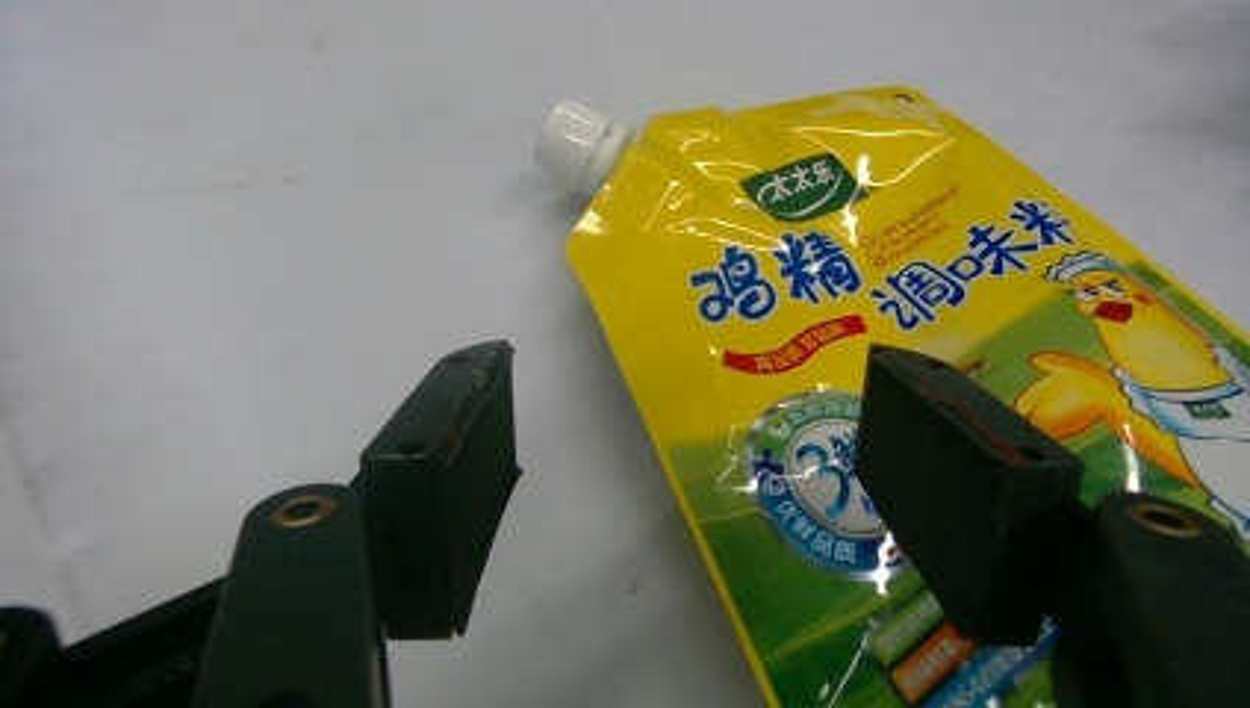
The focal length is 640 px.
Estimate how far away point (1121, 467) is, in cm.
11.7
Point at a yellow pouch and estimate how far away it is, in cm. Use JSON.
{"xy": [815, 228], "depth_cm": 17.6}
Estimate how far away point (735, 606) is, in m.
0.11
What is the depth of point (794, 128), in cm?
19.4
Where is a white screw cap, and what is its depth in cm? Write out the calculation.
Pixel: (585, 140)
Opposite edges: (547, 125), (613, 164)
Apparent span = √((613 - 547)² + (164 - 125)²) = 77 px
Real span ≈ 2.0 cm
Depth = focal length × real span / apparent span = 640 × 2.0 / 77 = 16.6 cm
